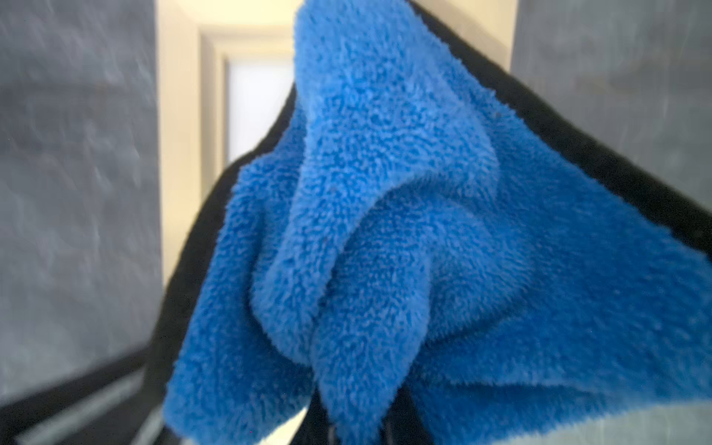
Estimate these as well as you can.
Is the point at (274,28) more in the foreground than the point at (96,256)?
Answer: Yes.
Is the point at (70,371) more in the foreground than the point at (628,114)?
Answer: No.
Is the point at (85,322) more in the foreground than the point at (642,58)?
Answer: No.
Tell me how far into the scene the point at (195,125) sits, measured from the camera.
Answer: About 11.8 cm.
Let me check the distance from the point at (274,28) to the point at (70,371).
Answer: About 22.4 cm.
